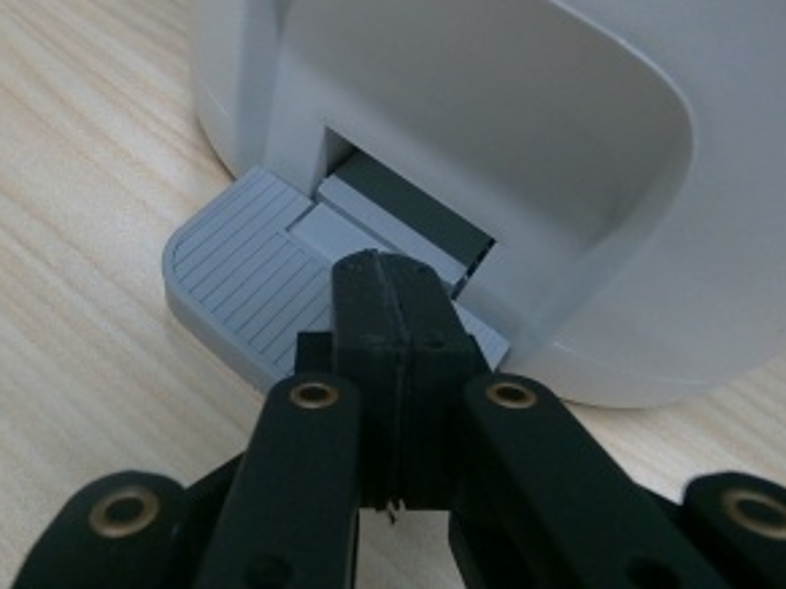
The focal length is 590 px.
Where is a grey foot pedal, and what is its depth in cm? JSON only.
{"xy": [252, 252], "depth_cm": 12.1}
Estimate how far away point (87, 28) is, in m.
0.174
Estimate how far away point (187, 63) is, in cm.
17.3
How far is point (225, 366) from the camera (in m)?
0.118
